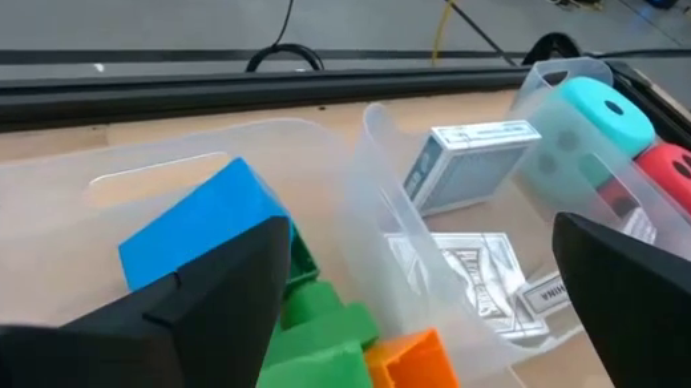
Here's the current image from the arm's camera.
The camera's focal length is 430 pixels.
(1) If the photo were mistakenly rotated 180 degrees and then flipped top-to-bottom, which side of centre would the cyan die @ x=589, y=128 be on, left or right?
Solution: left
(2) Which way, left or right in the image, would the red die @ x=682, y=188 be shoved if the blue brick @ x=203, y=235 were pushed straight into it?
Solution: right
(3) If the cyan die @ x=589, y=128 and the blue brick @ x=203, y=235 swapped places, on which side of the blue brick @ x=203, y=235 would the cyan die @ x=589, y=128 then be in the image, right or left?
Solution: left
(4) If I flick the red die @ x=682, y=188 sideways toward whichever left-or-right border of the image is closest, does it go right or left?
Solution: right
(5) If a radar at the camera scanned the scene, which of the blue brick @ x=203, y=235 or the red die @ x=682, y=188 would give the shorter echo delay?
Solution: the blue brick
